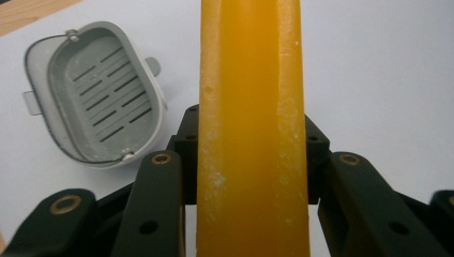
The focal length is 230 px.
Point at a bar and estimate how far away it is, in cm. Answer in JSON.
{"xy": [252, 80], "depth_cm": 7.4}
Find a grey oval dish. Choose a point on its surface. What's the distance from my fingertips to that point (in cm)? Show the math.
Where the fingertips would meet: pixel (237, 118), depth ≈ 10.8 cm
Grey oval dish: pixel (93, 101), depth ≈ 20.6 cm
Forward = object depth − fingertip depth = 20.6 − 10.8 = 9.8 cm
Right of the fingertips ≈ -12.4 cm
Down from the fingertips ≈ -2.0 cm
Distance = √(forward² + right² + down²) = √(9.8² + (-12.4)² + (-2.0)²) = 15.9 cm
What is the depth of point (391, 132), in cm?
24.6
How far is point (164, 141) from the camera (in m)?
0.229
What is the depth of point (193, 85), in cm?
24.6
